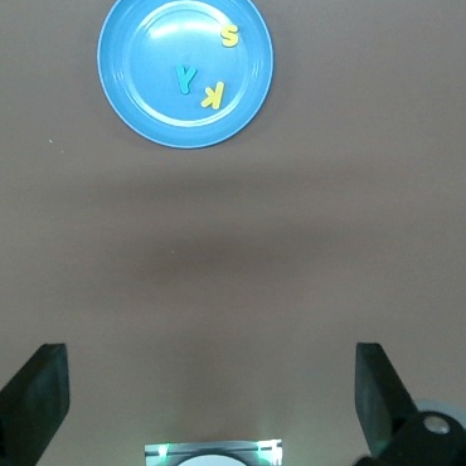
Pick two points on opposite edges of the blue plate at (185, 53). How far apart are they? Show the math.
Actual span ~ 19.7 cm
Edge pixels: (98, 59), (272, 59)
Span in the image = 272 - 98 = 174 px
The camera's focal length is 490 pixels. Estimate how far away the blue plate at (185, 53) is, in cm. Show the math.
Distance = focal length * actual span / span in the image = 490 * 19.7 / 174 = 55.5 cm
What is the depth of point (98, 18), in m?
0.561
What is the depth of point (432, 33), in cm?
57.8
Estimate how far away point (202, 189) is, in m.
0.609
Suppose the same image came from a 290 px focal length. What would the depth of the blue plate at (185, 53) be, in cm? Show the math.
Distance = focal length * actual span / span in the image = 290 * 19.7 / 174 = 32.8 cm
